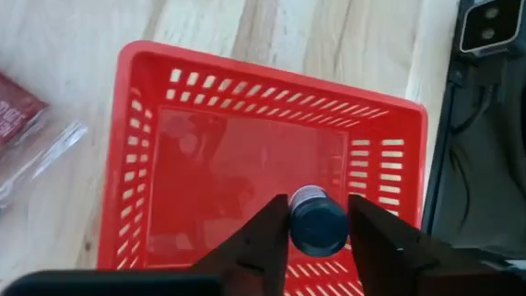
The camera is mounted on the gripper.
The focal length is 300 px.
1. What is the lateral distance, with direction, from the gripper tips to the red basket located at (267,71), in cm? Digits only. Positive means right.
-1.9
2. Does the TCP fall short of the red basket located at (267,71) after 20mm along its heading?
Yes
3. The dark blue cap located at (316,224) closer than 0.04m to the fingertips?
Yes
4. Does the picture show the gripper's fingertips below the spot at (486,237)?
No
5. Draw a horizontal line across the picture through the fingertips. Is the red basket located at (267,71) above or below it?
Above
